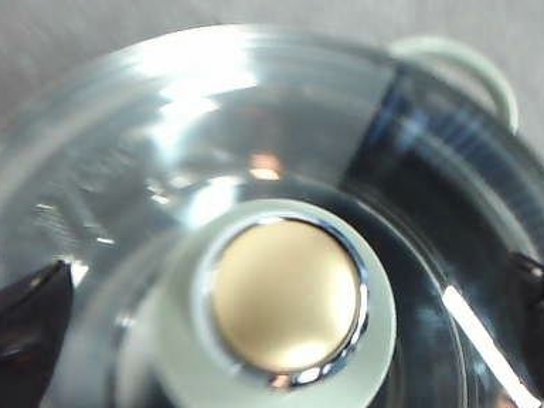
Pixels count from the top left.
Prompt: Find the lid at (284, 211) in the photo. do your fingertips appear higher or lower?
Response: The fingertips are lower in the photo.

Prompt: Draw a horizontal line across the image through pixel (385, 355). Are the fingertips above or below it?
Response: The fingertips appear above pixel (385, 355) in the image.

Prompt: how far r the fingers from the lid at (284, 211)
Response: Close to 5.0 cm.

